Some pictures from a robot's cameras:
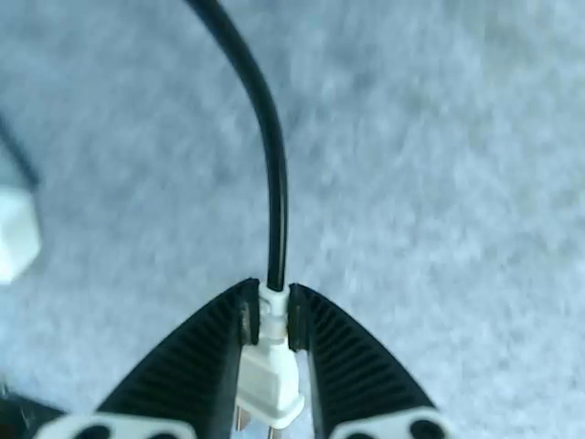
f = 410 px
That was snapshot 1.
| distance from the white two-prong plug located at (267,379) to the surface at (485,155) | 96 millimeters. |
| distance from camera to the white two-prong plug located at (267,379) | 128 millimeters. |
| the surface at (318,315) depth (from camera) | 114 millimeters. |
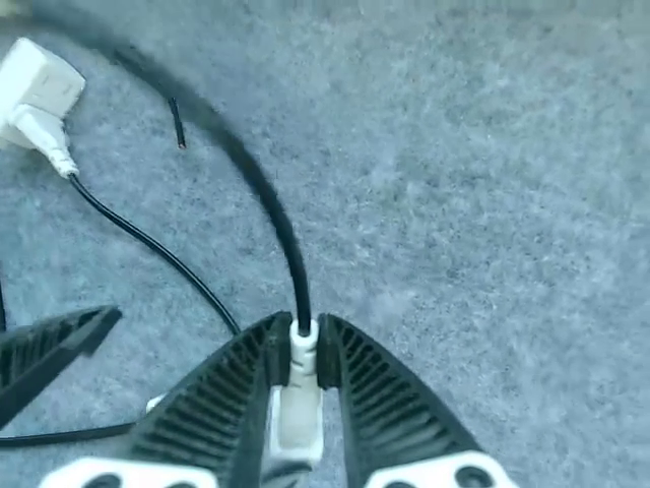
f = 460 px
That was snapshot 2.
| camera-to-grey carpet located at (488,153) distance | 193 millimeters. |
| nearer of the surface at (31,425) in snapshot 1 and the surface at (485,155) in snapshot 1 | The surface at (485,155) in snapshot 1. |
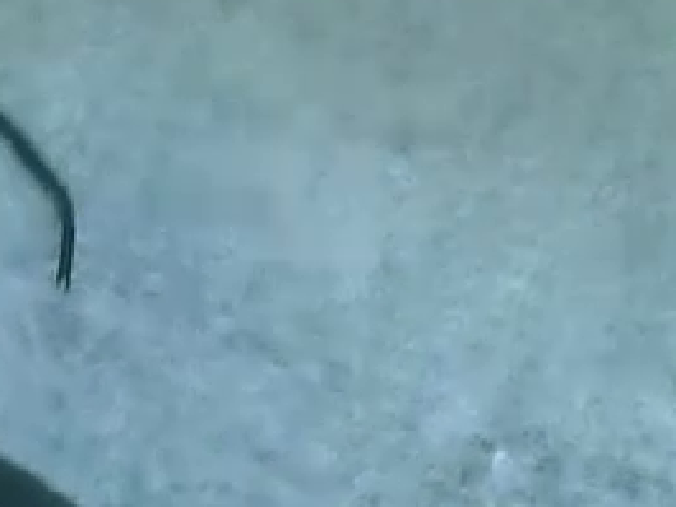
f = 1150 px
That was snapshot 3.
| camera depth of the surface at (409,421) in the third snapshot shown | 251 millimeters. |
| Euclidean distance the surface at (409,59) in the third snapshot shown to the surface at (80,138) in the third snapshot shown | 89 millimeters. |
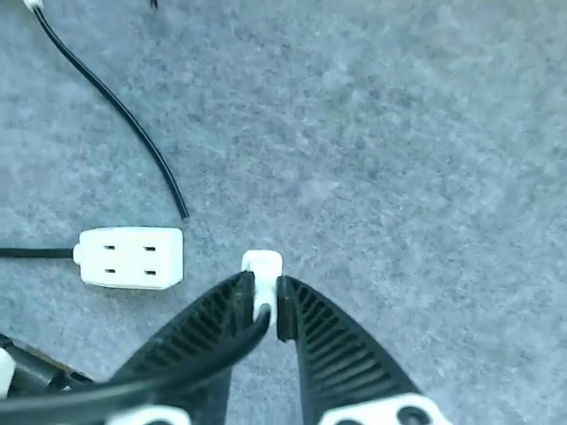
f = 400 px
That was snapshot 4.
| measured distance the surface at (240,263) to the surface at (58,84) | 137 millimeters. |
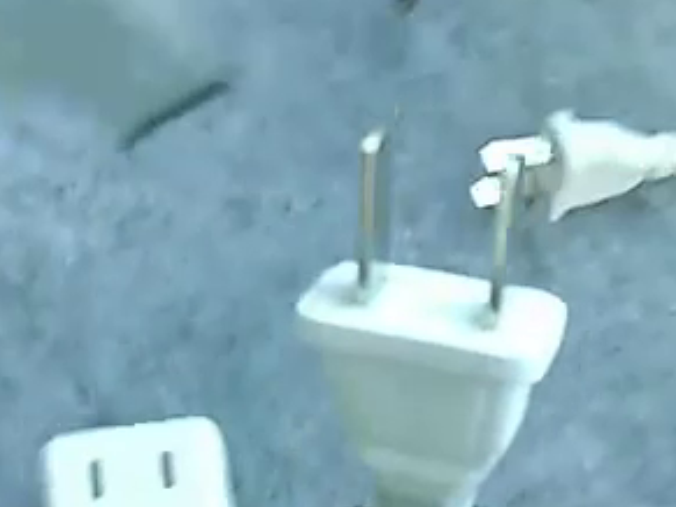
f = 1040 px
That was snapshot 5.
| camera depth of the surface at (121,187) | 230 millimeters. |
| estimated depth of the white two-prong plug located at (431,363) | 94 millimeters. |
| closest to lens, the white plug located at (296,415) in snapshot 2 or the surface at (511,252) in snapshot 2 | The white plug located at (296,415) in snapshot 2. |
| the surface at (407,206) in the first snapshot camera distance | 140 millimeters. |
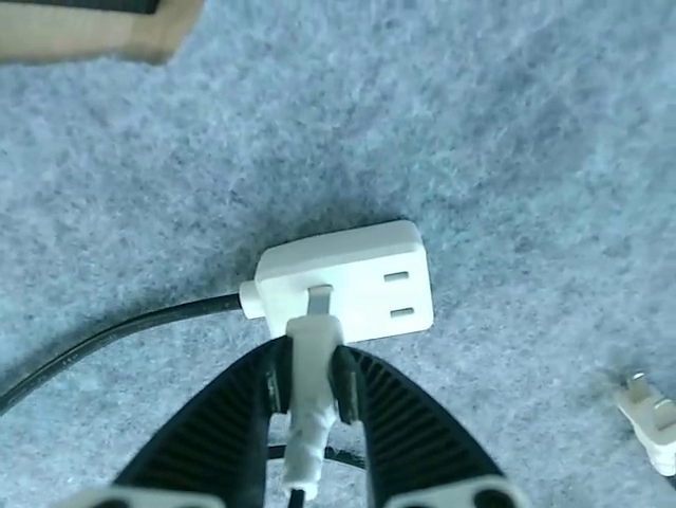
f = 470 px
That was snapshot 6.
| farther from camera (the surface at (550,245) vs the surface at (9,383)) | The surface at (9,383). |
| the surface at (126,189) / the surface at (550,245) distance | 116 millimeters. |
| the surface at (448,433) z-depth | 91 millimeters. |
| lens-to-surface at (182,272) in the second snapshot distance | 225 millimeters. |
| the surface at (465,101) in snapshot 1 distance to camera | 116 millimeters. |
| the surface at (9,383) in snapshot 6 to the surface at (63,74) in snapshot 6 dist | 116 millimeters. |
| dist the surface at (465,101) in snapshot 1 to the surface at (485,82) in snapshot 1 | 7 millimeters. |
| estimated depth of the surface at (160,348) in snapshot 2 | 226 millimeters. |
